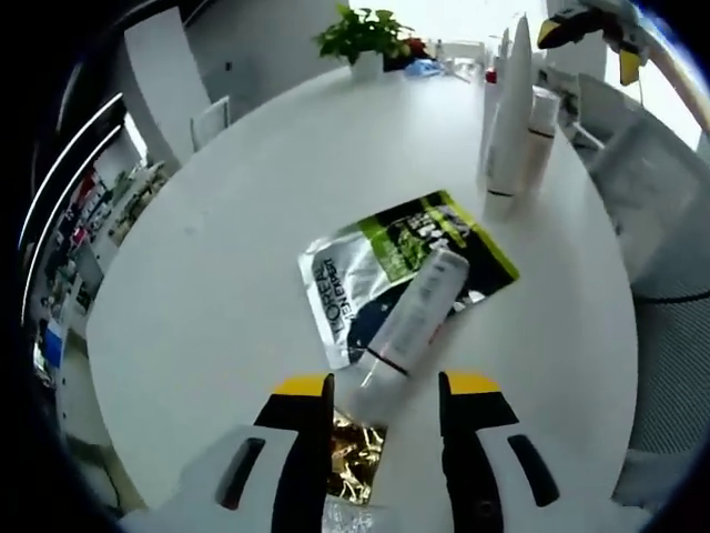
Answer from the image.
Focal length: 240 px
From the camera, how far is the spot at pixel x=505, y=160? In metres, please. 0.144 metres
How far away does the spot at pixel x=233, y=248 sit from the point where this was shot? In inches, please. 9.4 inches
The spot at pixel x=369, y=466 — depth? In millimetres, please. 110 millimetres
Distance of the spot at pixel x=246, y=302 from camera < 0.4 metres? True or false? true
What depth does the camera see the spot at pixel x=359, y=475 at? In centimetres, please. 10.7 centimetres
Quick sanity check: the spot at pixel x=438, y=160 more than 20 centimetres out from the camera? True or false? true
